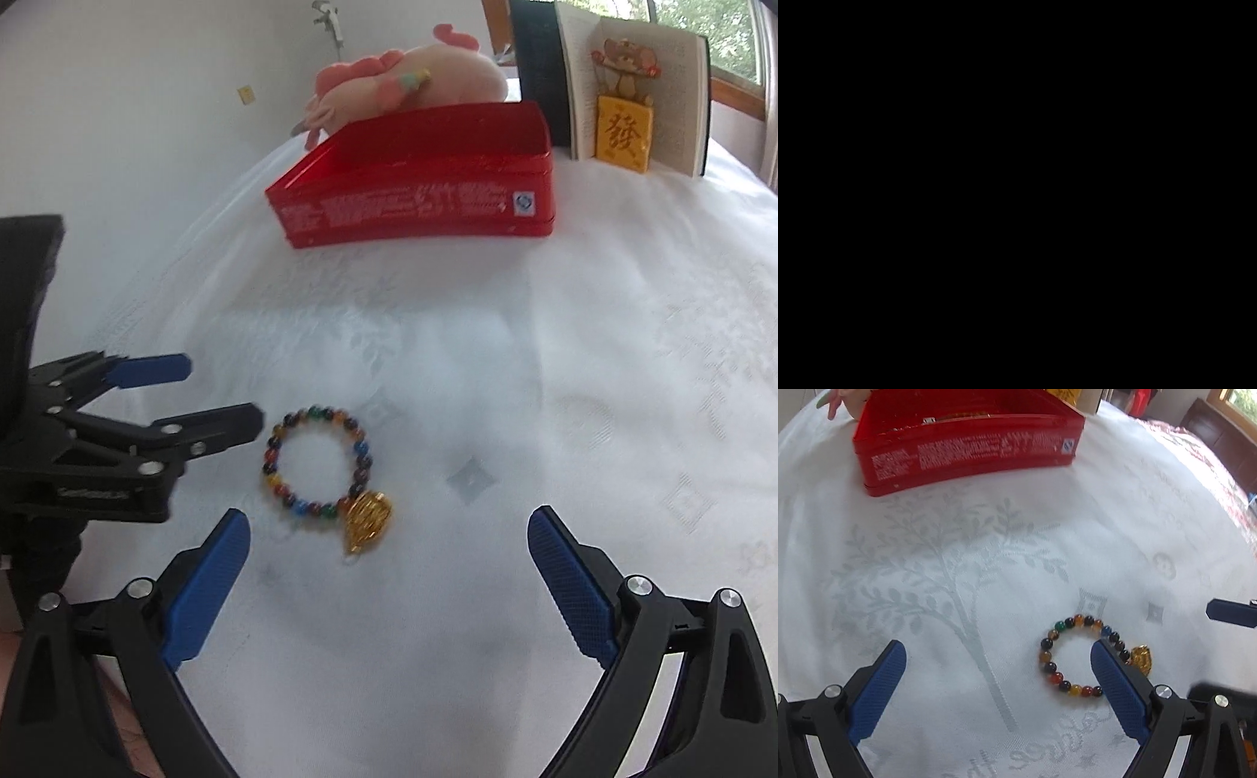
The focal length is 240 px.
Judging by eye, the white sheet near column 958, row 565 is 0.17 m from the camera.
Looking through the camera, the red box near column 966, row 442 is about 0.19 m away.
Comparing pixel column 1080, row 601 and pixel column 963, row 468, the smaller distance from the camera belongs to pixel column 1080, row 601.
Along the camera's viewing axis, pixel column 1178, row 470 is 0.36 m out.
Of the two, pixel column 955, row 490 and pixel column 865, row 528, the farther is pixel column 955, row 490.
The z-distance from the camera to pixel column 1042, row 682 is 0.14 m.
